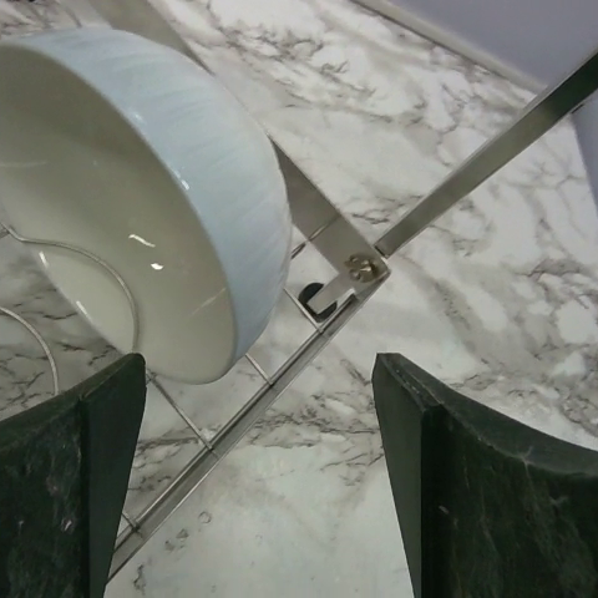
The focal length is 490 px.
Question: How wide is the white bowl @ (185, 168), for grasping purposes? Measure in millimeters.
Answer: I'd estimate 96 millimeters.

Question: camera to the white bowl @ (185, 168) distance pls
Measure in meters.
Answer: Estimated at 0.113 meters.

